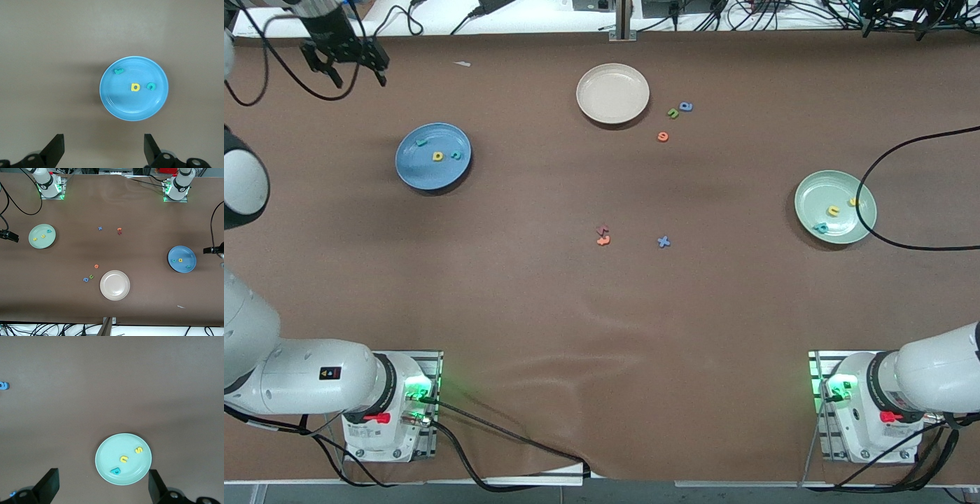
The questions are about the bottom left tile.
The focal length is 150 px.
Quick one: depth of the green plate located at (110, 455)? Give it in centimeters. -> It's 54.9 centimeters away.
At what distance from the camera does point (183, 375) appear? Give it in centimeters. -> It's 49.4 centimeters away.
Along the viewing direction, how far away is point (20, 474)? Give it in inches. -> Approximately 22.0 inches.
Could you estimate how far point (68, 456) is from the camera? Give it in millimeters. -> Looks like 549 millimeters.
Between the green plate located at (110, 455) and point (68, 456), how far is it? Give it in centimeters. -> ~15.0 centimeters
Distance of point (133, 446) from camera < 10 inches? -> No
